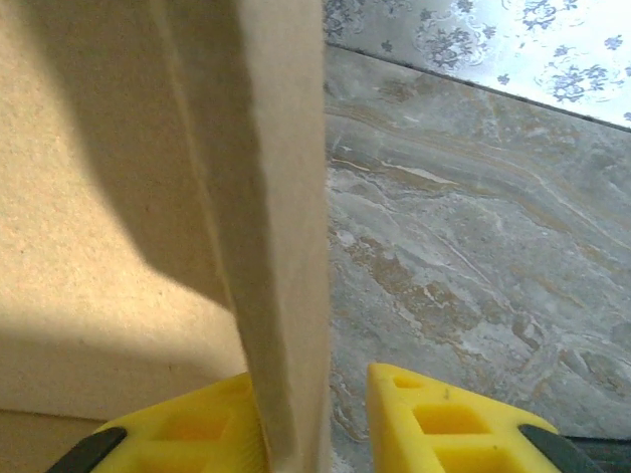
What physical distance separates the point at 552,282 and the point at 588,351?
5.9 centimetres

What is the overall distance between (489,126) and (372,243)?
164mm

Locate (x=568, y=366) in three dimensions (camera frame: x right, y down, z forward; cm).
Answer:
(19.9, 10.2, 30.6)

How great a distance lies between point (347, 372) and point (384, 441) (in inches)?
9.75

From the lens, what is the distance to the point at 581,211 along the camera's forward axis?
0.342 meters

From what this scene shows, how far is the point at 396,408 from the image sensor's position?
0.070 m

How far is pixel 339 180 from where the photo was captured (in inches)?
14.30

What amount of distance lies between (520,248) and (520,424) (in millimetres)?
308

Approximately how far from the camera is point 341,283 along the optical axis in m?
0.335

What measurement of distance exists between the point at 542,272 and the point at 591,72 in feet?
0.573

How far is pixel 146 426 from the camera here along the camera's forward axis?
66mm

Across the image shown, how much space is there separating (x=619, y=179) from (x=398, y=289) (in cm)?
22.7

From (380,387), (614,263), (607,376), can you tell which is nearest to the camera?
(380,387)

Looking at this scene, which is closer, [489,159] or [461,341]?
[461,341]

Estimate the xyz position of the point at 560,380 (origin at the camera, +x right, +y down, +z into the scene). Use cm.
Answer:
(19.1, 11.2, 30.3)

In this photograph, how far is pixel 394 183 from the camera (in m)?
0.359

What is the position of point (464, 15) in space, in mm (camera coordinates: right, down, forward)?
(125, -185, 325)

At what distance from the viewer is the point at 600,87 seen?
0.337 m

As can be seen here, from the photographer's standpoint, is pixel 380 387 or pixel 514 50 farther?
pixel 514 50

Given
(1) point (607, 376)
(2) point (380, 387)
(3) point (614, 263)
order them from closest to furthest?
1. (2) point (380, 387)
2. (1) point (607, 376)
3. (3) point (614, 263)

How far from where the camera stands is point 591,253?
33.1 cm

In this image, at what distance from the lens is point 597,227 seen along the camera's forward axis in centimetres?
33.7
